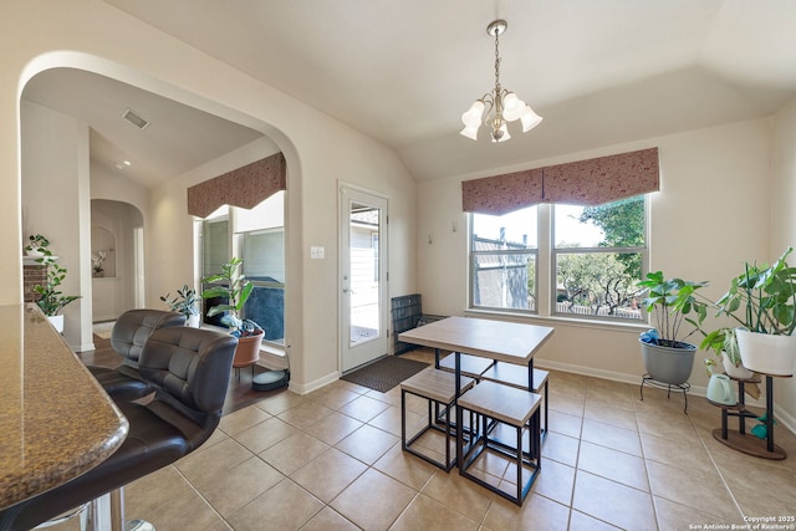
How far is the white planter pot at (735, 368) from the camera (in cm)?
216.0
